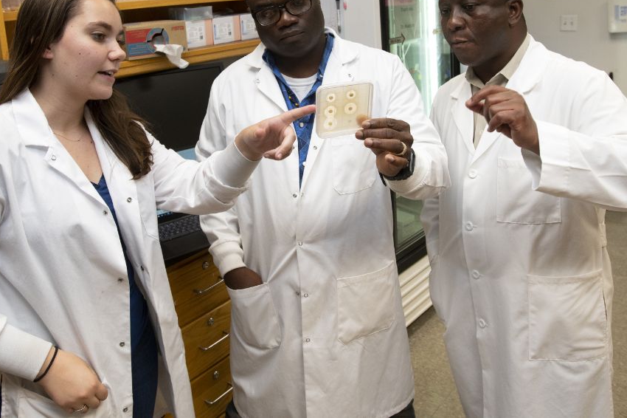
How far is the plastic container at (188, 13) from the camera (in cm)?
250.4
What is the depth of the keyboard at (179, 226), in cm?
212.1
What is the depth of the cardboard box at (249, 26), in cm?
267.6
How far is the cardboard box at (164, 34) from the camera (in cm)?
226.8
